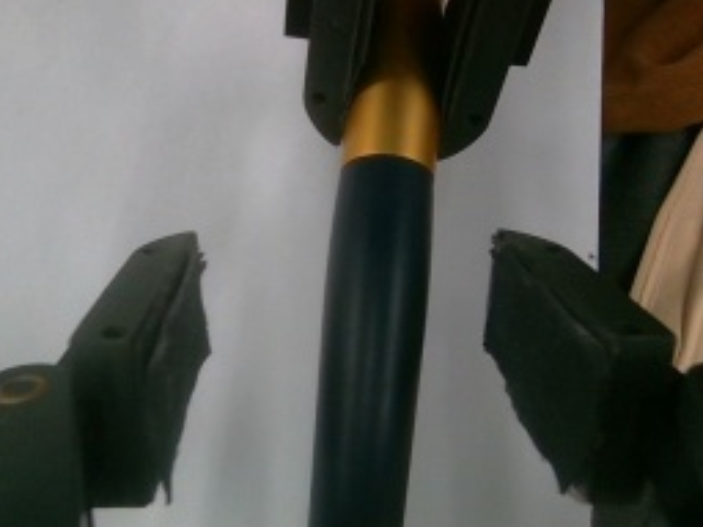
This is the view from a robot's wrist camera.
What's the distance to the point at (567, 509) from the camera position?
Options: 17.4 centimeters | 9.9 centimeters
17.4 centimeters
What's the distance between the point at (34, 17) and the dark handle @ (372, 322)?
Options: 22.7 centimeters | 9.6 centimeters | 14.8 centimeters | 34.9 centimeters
14.8 centimeters
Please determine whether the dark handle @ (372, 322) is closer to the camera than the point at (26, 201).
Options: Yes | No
Yes
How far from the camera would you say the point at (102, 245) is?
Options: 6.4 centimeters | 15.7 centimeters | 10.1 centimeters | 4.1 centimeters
15.7 centimeters
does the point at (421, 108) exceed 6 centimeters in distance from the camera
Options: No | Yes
Yes
